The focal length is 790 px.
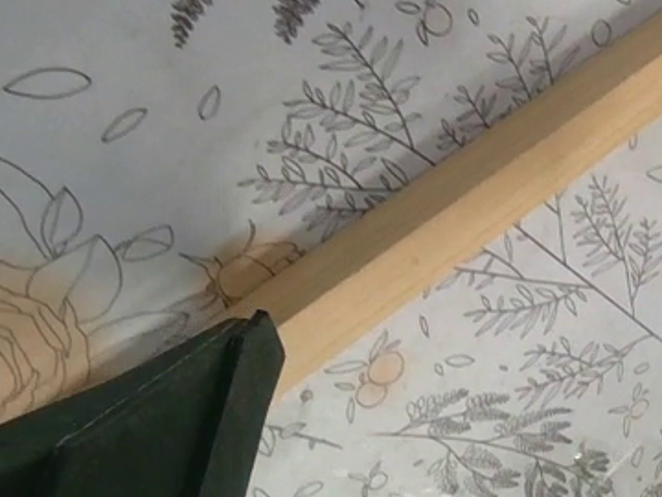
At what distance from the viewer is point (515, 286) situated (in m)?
0.204

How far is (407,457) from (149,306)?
0.087m

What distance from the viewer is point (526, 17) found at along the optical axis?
0.169 metres

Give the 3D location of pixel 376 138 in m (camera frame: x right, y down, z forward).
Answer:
(0.010, -0.023, 0.169)

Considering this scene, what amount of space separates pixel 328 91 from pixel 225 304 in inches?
1.95

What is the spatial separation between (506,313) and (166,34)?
0.366 feet

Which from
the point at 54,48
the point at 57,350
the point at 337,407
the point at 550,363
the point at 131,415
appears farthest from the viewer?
the point at 550,363

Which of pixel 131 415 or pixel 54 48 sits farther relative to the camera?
pixel 54 48

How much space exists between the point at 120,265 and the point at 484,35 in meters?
0.087

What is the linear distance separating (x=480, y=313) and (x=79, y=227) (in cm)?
9.9

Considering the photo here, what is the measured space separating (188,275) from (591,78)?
0.326 feet

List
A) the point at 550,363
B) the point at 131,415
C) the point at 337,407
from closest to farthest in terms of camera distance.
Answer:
1. the point at 131,415
2. the point at 337,407
3. the point at 550,363

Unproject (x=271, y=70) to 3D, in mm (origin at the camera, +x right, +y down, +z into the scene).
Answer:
(-10, -34, 154)

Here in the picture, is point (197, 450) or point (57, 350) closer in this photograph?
point (197, 450)

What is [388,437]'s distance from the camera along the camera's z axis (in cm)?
21.0

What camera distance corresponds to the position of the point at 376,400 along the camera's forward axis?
7.99 inches

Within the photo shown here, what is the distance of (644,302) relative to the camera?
0.750 feet

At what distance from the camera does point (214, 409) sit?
0.127 meters

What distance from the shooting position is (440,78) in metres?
0.168

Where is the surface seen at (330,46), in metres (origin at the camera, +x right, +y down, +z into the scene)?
(0.000, -0.039, 0.156)

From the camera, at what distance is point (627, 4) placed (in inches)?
7.01

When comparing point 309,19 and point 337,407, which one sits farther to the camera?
point 337,407

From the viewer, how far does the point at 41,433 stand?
9.7cm
